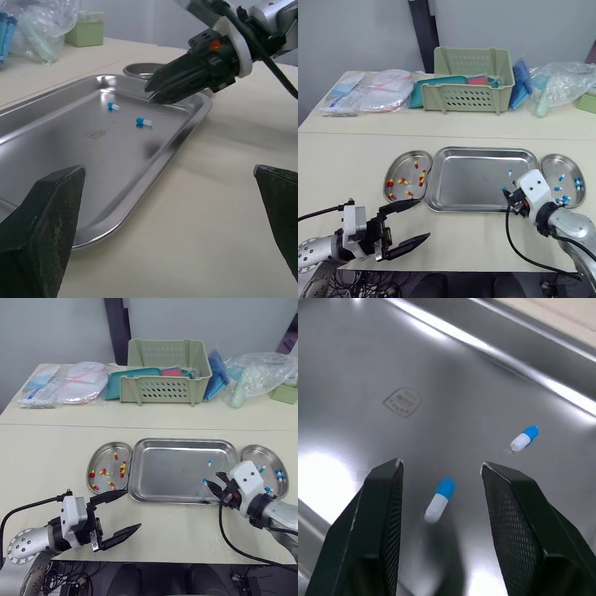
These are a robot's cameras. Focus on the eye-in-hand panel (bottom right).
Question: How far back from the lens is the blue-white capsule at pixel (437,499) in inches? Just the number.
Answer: 5.3

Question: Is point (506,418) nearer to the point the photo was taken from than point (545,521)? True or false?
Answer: false

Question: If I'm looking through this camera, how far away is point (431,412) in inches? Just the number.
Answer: 6.6

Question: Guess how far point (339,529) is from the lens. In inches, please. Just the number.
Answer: 2.4

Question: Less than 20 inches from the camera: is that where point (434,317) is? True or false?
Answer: true

